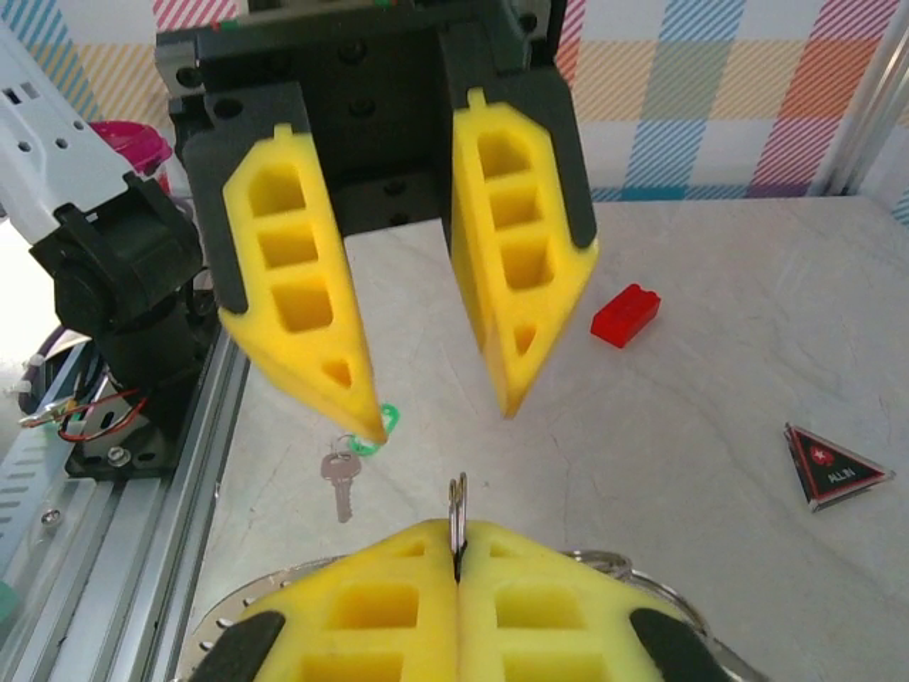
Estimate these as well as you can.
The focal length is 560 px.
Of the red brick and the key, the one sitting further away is the red brick.
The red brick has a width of 1.4 inches.
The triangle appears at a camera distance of 14.7 inches.
